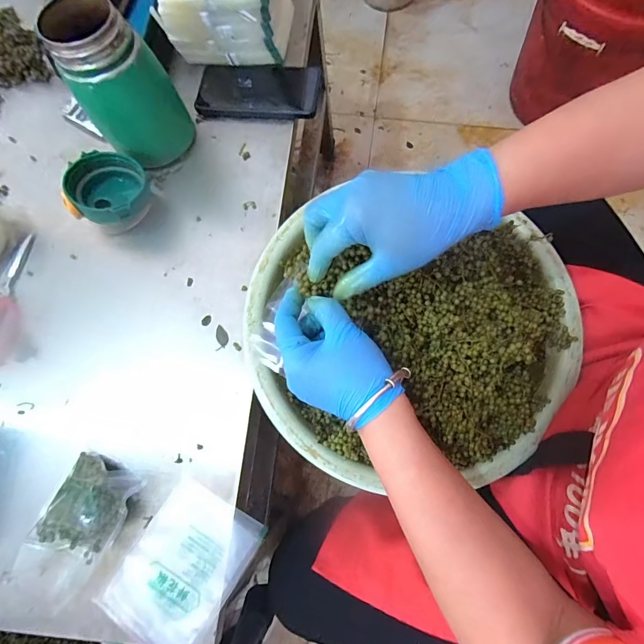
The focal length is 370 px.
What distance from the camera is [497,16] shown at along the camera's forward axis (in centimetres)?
111.4

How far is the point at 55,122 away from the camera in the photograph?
577mm

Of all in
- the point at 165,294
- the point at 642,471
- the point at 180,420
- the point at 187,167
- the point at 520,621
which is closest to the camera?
the point at 642,471

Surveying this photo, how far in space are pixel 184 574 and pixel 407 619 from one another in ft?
0.78

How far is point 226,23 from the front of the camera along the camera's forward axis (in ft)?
1.69

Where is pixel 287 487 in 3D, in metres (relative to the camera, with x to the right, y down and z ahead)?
(-0.074, 0.380, 0.811)

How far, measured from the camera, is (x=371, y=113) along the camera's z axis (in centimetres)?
108.2

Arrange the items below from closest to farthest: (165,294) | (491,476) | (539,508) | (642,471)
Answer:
(642,471) < (539,508) < (491,476) < (165,294)

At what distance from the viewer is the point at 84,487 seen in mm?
374

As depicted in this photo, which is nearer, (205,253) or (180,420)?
(180,420)

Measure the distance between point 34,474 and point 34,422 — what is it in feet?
0.19

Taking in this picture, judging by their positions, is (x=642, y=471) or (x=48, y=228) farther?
(x=48, y=228)

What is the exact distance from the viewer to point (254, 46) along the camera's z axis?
0.54 m

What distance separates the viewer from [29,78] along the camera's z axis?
1.954 ft

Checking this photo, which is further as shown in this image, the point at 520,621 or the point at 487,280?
the point at 487,280

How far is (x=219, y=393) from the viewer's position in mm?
423

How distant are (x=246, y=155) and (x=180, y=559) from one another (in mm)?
488

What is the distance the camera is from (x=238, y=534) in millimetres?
374

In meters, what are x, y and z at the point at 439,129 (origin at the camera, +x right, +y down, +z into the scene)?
(0.333, -0.528, 1.042)

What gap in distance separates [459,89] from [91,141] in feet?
3.22

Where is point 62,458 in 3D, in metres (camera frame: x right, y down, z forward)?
(-0.278, 0.150, 0.412)

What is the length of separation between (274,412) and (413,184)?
263 millimetres

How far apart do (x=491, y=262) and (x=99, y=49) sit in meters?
0.44
